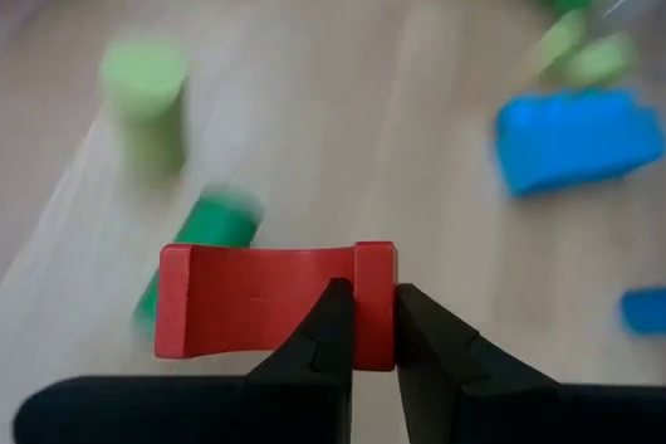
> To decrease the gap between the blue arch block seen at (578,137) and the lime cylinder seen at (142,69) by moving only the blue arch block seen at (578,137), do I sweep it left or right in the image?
Left.
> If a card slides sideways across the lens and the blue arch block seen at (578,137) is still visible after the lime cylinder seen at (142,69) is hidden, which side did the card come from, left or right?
Left.
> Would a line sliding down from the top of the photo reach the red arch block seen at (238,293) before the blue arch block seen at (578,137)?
No.
